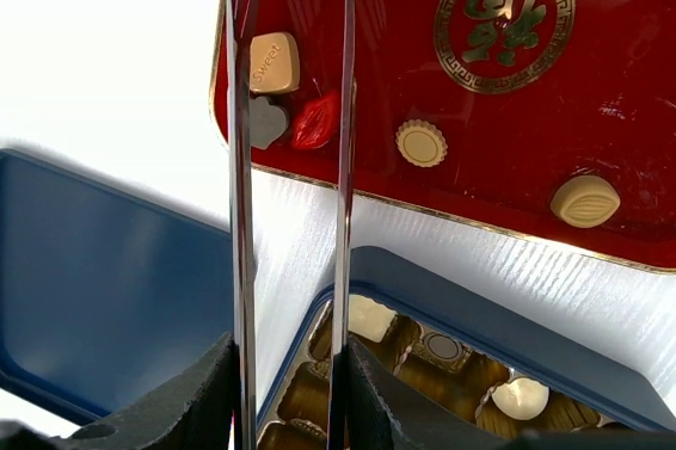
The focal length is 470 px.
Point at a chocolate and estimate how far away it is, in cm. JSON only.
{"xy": [422, 143], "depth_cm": 20.5}
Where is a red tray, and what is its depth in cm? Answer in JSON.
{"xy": [631, 108], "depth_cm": 19.4}
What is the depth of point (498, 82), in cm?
20.3
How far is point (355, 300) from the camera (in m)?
0.234
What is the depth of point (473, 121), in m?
0.211
